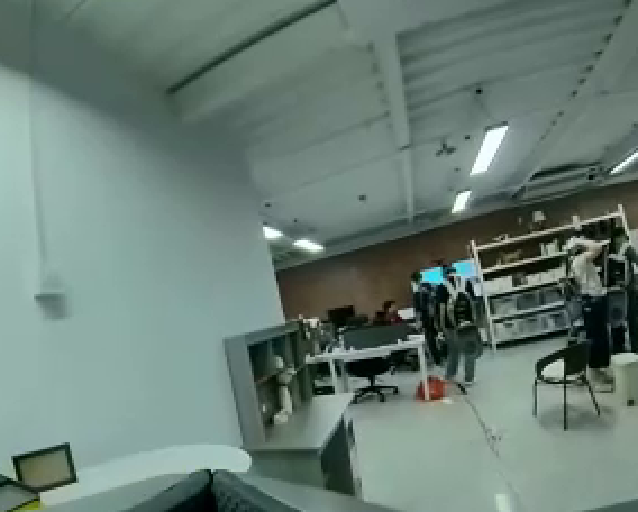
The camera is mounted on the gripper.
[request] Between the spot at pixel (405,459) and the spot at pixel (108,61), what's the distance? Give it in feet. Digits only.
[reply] 11
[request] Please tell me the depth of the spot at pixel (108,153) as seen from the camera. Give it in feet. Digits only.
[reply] 4
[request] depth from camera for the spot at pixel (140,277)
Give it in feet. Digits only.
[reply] 4
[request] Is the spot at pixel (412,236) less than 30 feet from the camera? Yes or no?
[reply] Yes.
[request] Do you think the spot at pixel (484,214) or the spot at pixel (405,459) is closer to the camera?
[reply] spot at pixel (405,459)
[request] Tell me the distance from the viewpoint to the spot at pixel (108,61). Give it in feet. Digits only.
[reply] 5
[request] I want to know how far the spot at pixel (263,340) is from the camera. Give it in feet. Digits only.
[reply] 6
